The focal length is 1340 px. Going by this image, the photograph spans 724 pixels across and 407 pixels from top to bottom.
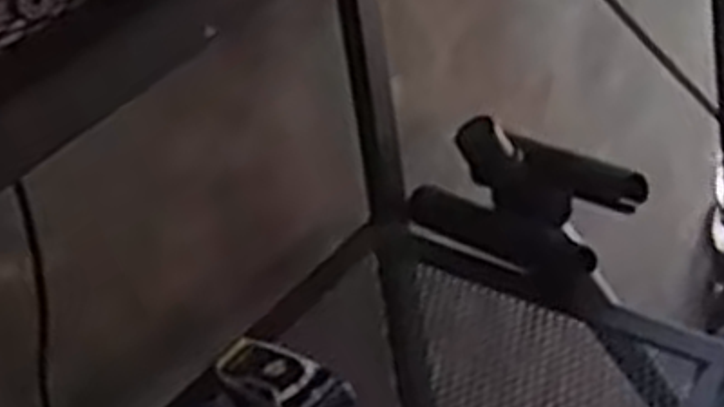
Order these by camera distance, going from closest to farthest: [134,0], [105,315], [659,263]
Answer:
[134,0] < [105,315] < [659,263]

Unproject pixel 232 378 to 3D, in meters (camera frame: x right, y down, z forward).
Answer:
(-0.066, 0.089, 0.687)

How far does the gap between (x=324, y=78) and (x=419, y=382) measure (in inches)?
9.53

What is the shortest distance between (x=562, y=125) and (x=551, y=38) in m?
0.080

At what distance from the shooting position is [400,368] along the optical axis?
2.909ft

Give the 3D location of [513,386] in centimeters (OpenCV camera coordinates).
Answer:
(11.7, 14.2, 103.3)

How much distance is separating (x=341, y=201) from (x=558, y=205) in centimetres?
13.4

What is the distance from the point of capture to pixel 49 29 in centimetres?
31.2

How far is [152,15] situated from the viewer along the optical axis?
323 millimetres

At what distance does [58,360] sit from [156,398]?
0.336ft

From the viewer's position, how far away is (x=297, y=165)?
31.04 inches

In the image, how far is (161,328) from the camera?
2.446 feet

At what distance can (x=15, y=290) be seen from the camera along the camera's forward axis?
2.102 ft

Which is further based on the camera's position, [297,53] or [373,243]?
[373,243]

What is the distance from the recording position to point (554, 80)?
997 millimetres

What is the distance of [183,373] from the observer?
30.11 inches

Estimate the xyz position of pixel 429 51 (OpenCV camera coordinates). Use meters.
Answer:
(0.043, -0.096, 0.857)

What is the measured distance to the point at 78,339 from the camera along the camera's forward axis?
0.671 metres

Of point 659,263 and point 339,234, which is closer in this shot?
point 339,234

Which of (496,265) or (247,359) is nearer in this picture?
(247,359)

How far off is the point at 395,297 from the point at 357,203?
73 millimetres

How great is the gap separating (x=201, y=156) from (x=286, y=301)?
0.136m

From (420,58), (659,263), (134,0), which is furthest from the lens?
(659,263)
